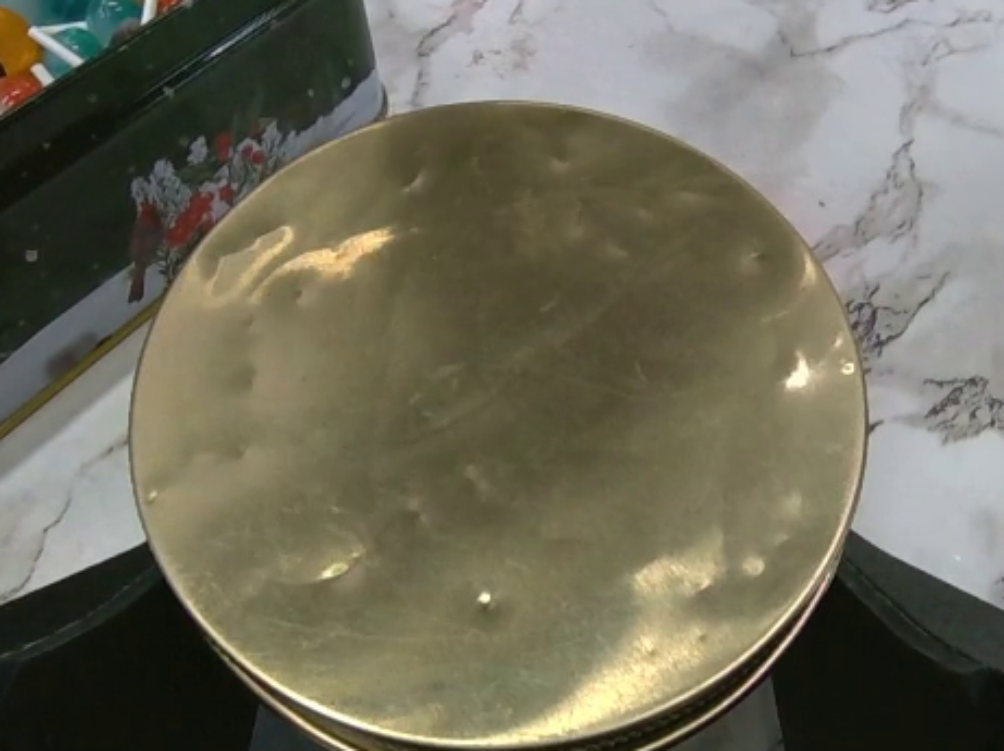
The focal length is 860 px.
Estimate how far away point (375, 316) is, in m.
0.099
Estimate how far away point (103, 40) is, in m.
0.203
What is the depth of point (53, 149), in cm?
14.0
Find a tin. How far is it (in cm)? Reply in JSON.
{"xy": [92, 186], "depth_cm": 15.0}
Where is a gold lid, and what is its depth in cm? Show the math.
Pixel: (497, 438)
Opposite edges: (131, 425), (863, 425)
Span in pixels = 863 - 131 = 732 px
True span ≈ 7.9 cm
Depth = focal length × true span / span in pixels = 860 × 7.9 / 732 = 9.3 cm
